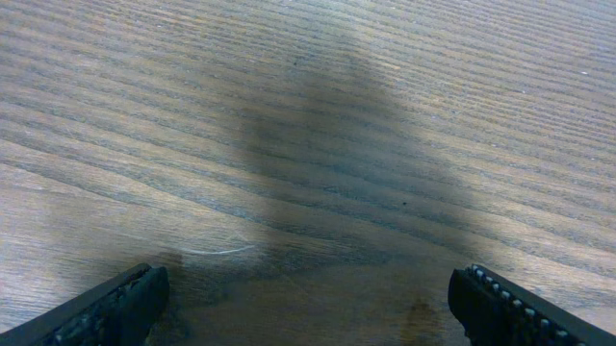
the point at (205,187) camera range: 4.4 inches.
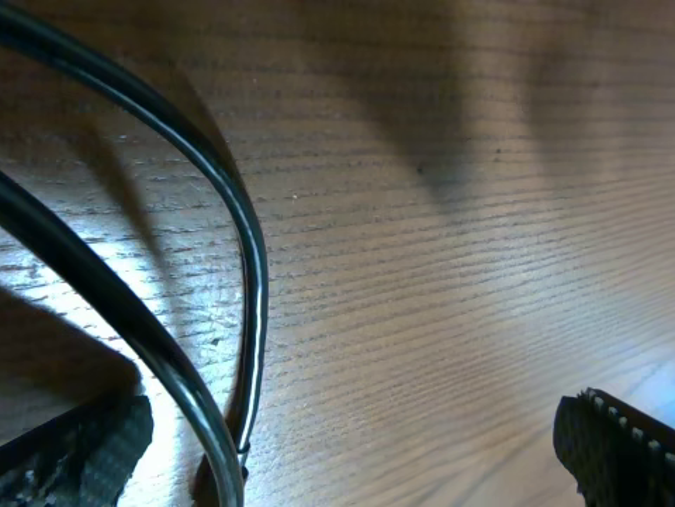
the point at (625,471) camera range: 3.0 inches.
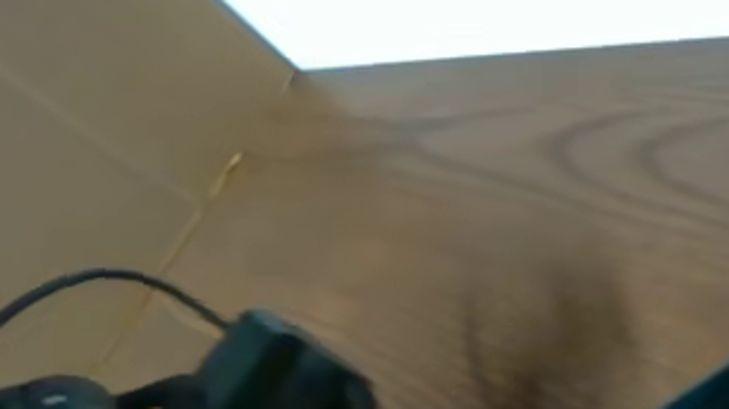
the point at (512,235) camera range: 22.5 inches.
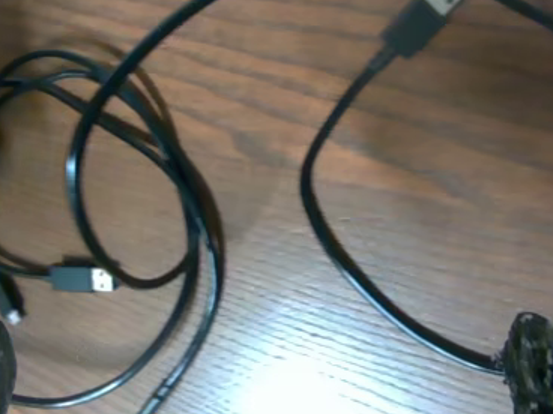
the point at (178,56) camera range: 9.4 inches.
